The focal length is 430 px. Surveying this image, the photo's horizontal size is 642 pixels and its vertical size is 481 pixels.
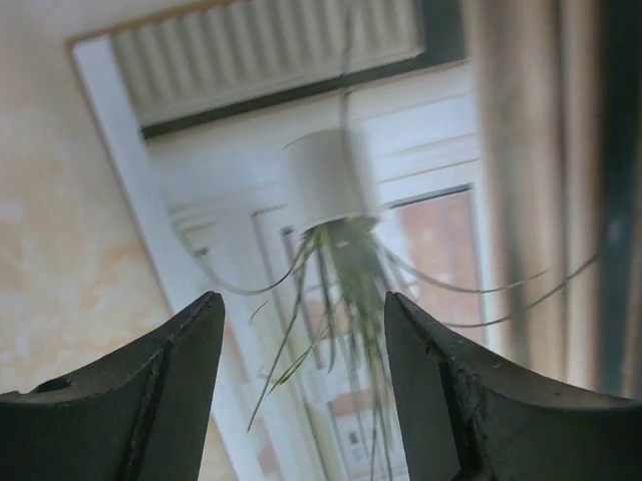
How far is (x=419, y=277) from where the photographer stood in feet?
0.804

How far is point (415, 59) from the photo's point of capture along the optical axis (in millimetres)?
206

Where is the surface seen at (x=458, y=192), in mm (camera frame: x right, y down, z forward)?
(72, -25, 230)

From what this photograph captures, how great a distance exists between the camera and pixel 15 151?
0.670ft

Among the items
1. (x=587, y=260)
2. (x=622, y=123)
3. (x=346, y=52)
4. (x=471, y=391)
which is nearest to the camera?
(x=471, y=391)

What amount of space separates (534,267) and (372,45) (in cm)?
15.1

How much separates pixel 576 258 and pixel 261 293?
17.9 centimetres

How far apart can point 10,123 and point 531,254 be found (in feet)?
0.911

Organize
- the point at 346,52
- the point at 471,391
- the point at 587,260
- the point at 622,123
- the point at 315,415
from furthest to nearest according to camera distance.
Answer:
the point at 315,415 > the point at 587,260 > the point at 622,123 > the point at 346,52 > the point at 471,391

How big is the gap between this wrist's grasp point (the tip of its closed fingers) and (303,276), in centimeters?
9.0

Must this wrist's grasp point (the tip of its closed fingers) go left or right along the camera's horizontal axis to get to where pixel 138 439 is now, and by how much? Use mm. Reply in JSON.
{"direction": "left", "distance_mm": 23}

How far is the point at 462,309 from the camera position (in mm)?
255

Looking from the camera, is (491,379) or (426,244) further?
(426,244)

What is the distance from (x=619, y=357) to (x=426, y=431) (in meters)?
0.246

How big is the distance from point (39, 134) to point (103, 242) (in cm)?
6.0

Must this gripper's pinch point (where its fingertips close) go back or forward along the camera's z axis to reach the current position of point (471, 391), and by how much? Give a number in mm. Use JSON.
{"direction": "back", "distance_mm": 78}

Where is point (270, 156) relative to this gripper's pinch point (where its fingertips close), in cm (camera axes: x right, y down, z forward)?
(-1.9, -6.1, 6.7)

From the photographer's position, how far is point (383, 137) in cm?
21.8

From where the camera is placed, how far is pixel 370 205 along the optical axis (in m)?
0.229

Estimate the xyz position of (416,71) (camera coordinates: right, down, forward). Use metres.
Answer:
(0.045, -0.081, 0.208)

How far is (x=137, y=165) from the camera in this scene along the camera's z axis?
8.33 inches

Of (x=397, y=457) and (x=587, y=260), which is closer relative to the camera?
(x=587, y=260)

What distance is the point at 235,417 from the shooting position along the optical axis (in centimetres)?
26.9

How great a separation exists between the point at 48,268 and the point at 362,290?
17.1 cm

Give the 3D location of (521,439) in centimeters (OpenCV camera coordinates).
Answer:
(2.5, 2.5, 5.5)

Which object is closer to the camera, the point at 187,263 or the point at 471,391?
the point at 471,391

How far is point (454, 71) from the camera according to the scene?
0.689ft
